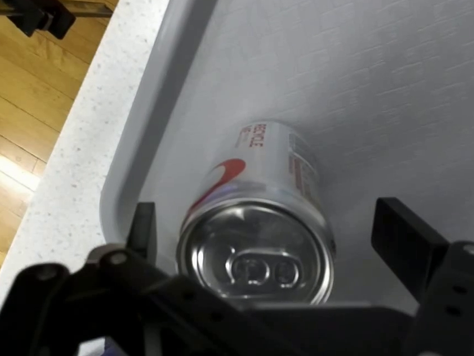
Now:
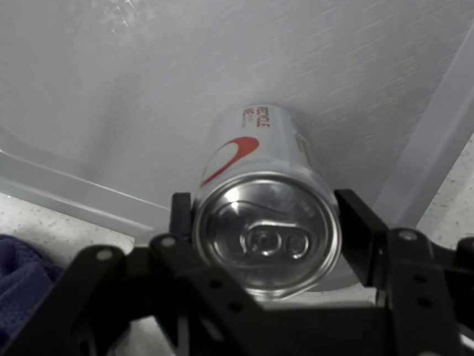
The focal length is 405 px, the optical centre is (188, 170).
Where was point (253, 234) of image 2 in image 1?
moved
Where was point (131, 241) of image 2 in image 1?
hidden
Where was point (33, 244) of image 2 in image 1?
hidden
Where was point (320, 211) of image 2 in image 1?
moved
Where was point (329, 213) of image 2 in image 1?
moved
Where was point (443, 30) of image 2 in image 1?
out of view
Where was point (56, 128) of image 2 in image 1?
hidden
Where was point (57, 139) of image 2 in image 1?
hidden
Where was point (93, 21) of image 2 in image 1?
hidden
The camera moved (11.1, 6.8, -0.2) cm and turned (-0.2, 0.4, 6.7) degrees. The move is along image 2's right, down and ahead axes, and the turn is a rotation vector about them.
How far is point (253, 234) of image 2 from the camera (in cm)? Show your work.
Match in image 1: it moved, so can't triangulate
Estimated depth: about 15.2 cm
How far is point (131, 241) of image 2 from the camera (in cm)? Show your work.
Match in image 1: hidden, so can't triangulate
Estimated depth: about 28.8 cm
